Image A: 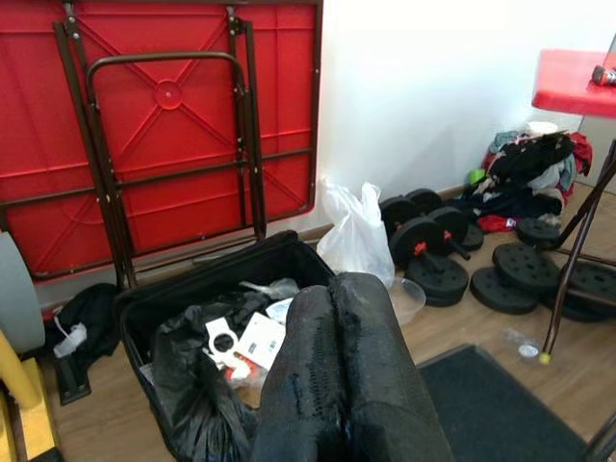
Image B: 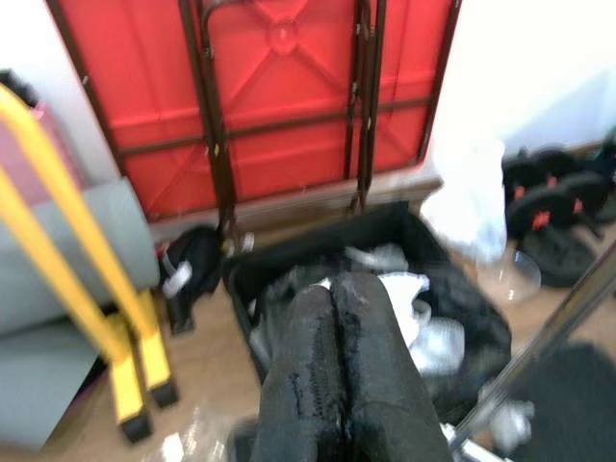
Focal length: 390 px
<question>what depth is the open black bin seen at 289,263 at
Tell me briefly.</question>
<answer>About 0.84 m from the camera.</answer>
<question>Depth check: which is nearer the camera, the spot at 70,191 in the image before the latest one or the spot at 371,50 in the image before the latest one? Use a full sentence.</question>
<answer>The nearer one is the spot at 70,191 in the image before the latest one.</answer>
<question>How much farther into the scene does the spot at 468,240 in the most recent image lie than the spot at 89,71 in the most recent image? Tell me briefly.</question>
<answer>0.39 m.</answer>
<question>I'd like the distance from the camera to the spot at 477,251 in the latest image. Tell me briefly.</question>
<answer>Roughly 1.11 m from the viewpoint.</answer>
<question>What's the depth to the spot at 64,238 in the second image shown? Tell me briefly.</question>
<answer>That's 0.72 m.</answer>
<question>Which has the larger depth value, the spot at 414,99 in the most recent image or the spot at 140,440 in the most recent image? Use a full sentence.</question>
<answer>The spot at 414,99 in the most recent image lies farther out.</answer>
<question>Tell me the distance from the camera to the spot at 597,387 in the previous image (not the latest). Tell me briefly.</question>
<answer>About 0.97 m.</answer>
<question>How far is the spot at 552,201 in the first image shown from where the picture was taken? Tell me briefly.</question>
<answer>It's about 1.59 m away.</answer>
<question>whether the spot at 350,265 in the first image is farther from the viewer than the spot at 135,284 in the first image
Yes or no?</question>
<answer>Yes.</answer>
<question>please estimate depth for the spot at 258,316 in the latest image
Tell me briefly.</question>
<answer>Approximately 0.75 m.</answer>
